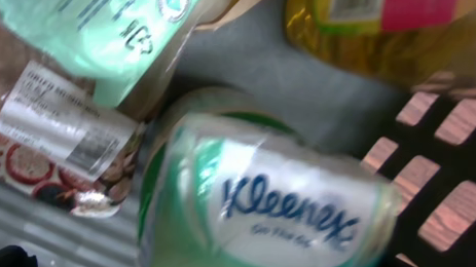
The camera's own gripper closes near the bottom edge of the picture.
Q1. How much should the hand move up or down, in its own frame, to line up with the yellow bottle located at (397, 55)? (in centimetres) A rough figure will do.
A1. up 5 cm

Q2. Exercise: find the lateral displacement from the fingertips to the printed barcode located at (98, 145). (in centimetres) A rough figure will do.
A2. left 4 cm

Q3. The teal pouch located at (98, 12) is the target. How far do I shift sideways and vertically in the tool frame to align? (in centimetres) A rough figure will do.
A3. left 3 cm, up 6 cm

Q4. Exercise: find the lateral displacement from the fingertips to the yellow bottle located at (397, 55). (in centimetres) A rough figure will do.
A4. right 6 cm

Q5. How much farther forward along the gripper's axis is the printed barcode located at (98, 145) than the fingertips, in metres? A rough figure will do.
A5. 0.06 m

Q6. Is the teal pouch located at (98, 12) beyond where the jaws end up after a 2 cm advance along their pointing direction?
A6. yes

